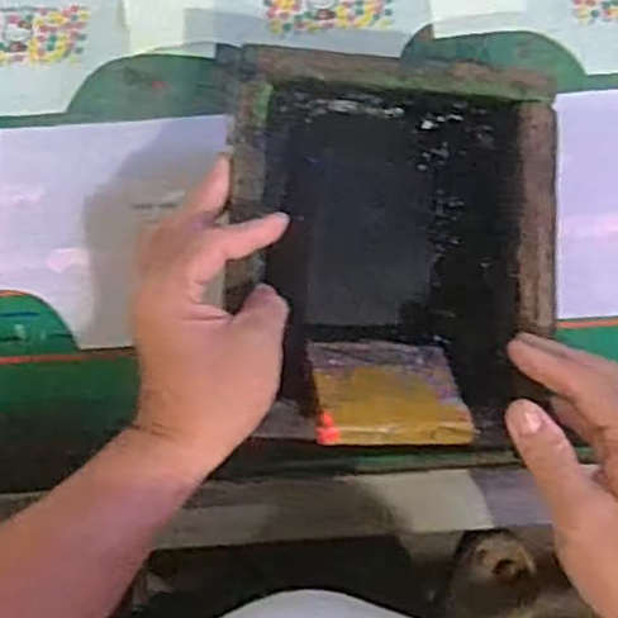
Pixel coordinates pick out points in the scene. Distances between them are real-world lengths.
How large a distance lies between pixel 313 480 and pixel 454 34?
1.143ft

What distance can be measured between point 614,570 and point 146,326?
0.27 m

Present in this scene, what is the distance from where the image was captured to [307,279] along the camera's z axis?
571 millimetres

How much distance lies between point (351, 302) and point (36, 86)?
0.965 ft

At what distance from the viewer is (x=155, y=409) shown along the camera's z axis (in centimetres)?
47.4

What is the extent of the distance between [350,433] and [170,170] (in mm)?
241

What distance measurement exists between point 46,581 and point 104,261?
0.24m

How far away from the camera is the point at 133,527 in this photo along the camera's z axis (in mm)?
463

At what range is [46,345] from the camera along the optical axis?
0.58m

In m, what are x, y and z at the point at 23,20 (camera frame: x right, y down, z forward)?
(-0.227, -0.228, 0.638)

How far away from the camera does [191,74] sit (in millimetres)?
635

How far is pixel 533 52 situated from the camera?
644 mm

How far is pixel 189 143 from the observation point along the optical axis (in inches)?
24.19

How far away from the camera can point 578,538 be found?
1.483ft

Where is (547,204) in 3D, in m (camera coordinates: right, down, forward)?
(0.153, -0.069, 0.551)

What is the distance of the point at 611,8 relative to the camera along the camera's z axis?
649 mm

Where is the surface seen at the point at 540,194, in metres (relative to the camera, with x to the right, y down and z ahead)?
(0.148, -0.076, 0.551)

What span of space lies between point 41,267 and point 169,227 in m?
0.13
